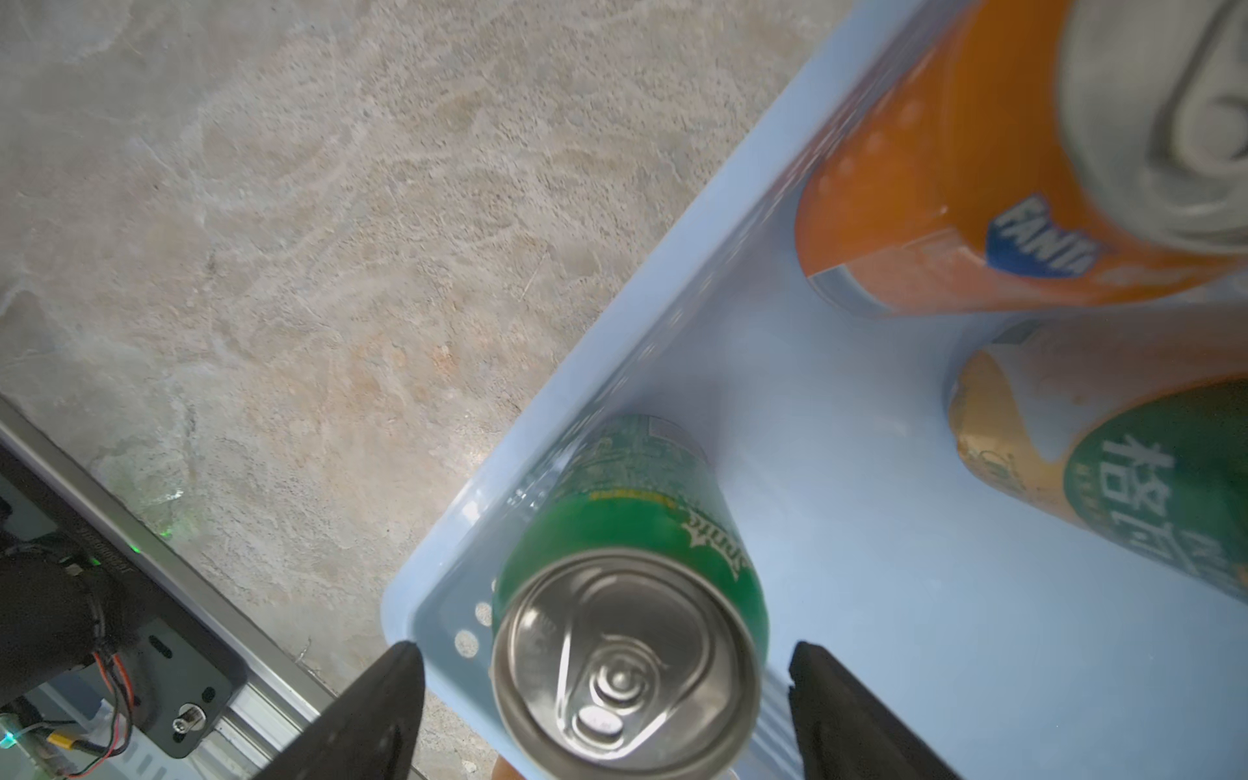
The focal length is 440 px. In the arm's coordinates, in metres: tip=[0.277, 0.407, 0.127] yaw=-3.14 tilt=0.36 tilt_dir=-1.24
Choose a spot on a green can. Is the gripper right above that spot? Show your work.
Green can: at (630, 635)
Spot straight below the gripper: (609, 660)
Error right in the image ~ 0.005 m
Error up in the image ~ 0.010 m
Image right, in the arm's axes = (cos(yaw), sin(yaw)) = (cos(-3.14), sin(-3.14)) = (-1.000, -0.002)
Image up, in the arm's axes = (-sin(yaw), cos(yaw)) = (0.002, -1.000)
Move = error right * image right + error up * image up = 0.005 * (-1.000, -0.002) + 0.010 * (0.002, -1.000) = (-0.005, -0.010) m
Target = tip + move = (0.277, 0.407) + (-0.005, -0.010) = (0.272, 0.397) m
Length of the move = sqrt((-0.005)**2 + (-0.010)**2) = 0.011 m
Lined up (within 0.02 m)? 0.011 < 0.02, so yes
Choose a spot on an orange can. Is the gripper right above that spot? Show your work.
Orange can: at (1042, 174)
Spot straight below the gripper: (609, 660)
Error right in the image ~ 0.069 m
Error up in the image ~ 0.089 m
Image right, in the arm's axes = (cos(yaw), sin(yaw)) = (cos(-3.14), sin(-3.14)) = (-1.000, -0.002)
Image up, in the arm's axes = (-sin(yaw), cos(yaw)) = (0.002, -1.000)
Move = error right * image right + error up * image up = 0.069 * (-1.000, -0.002) + 0.089 * (0.002, -1.000) = (-0.069, -0.089) m
Target = tip + move = (0.277, 0.407) + (-0.069, -0.089) = (0.208, 0.318) m
Length of the move = sqrt((-0.069)**2 + (-0.089)**2) = 0.113 m
Lined up (within 0.02 m)? 0.113 >= 0.02, so no
